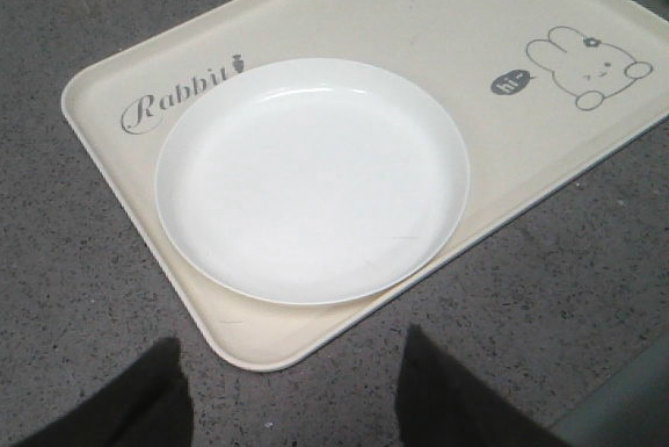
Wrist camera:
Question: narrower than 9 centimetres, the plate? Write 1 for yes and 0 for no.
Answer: 0

